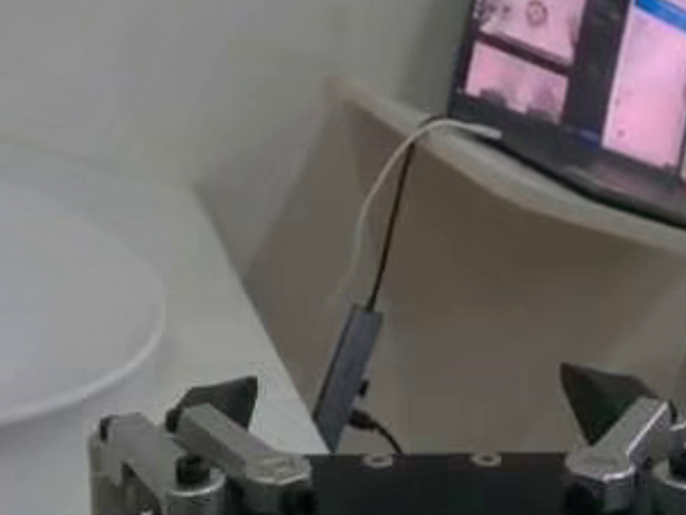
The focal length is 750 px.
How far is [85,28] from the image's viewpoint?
2.360ft

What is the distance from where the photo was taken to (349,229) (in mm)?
912

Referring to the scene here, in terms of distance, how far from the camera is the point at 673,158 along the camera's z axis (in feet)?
3.062

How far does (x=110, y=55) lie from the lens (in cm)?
73.8

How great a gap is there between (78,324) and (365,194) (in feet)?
1.709

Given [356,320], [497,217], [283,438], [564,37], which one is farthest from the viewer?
[497,217]

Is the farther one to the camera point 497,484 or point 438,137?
point 438,137

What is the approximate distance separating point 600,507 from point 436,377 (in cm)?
88.8

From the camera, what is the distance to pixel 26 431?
34.2 cm

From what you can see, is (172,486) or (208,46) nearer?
(172,486)

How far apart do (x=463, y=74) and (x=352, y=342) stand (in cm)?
33.2

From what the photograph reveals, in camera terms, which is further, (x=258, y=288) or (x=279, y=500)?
(x=258, y=288)

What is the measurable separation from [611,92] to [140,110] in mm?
543

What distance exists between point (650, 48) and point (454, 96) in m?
0.302

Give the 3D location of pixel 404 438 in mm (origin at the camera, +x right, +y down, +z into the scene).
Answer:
(86, 247, 1043)

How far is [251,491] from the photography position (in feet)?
0.494

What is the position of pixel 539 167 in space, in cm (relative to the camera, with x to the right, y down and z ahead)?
(16.6, -7.6, 62.4)

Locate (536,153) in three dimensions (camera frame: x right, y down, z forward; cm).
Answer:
(17.8, -9.5, 67.7)

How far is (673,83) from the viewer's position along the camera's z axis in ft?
3.024

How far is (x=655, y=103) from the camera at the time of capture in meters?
0.911

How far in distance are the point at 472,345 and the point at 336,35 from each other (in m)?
0.461

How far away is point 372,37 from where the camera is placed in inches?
32.69

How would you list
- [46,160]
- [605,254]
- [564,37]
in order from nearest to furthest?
[46,160] → [564,37] → [605,254]
